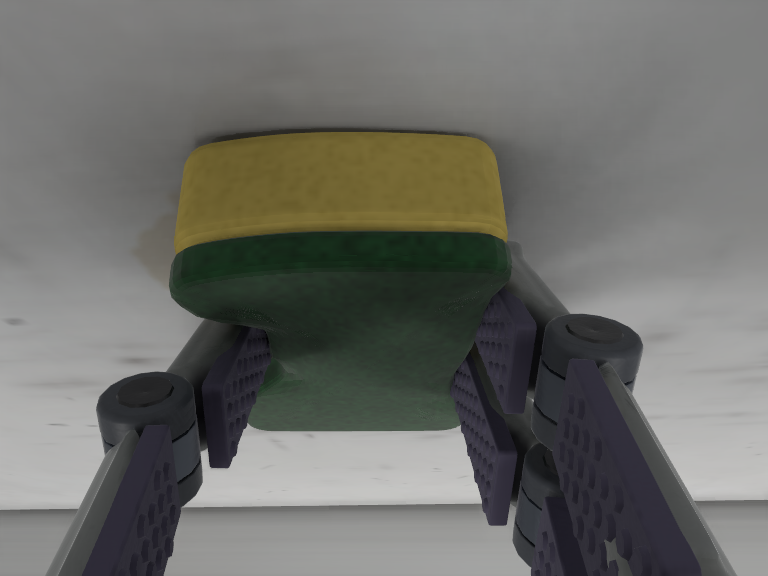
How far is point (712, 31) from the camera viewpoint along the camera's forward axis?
92 mm

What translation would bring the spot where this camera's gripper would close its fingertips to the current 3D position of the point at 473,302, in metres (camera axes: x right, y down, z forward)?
(0.021, -0.011, -0.021)

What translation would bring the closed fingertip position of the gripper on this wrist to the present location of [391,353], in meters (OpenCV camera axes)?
(0.006, 0.000, -0.004)

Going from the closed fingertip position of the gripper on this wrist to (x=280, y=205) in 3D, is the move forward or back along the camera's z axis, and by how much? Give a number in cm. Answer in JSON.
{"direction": "back", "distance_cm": 2.8}

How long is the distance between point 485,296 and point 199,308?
5.3cm

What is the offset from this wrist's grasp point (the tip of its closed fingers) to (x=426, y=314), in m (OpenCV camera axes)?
(0.012, -0.009, -0.019)

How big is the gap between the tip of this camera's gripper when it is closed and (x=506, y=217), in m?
0.046

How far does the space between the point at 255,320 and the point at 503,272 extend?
0.049 m

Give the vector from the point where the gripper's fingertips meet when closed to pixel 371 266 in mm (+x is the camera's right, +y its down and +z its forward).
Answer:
(2, -18, -34)

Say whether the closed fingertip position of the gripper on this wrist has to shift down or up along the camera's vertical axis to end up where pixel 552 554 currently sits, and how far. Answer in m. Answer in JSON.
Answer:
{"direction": "down", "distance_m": 0.026}

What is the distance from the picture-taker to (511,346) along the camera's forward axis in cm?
9.7

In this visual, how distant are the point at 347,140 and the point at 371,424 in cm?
9.3

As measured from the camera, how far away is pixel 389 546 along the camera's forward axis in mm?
468

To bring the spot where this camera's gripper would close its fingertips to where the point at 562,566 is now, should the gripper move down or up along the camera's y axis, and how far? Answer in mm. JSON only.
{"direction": "down", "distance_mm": 26}

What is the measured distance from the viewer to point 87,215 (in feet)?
0.448

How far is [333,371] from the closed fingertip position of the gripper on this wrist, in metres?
0.012

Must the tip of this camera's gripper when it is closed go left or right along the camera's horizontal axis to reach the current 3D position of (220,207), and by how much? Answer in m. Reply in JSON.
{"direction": "left", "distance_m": 0.025}

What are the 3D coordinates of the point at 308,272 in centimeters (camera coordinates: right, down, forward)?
(-1.3, -0.3, 9.6)

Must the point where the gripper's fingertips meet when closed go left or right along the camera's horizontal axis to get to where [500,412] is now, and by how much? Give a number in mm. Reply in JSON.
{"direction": "right", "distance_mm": 27}

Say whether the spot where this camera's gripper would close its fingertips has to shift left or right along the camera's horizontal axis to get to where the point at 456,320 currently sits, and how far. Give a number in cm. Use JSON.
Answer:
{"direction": "right", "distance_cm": 1.8}
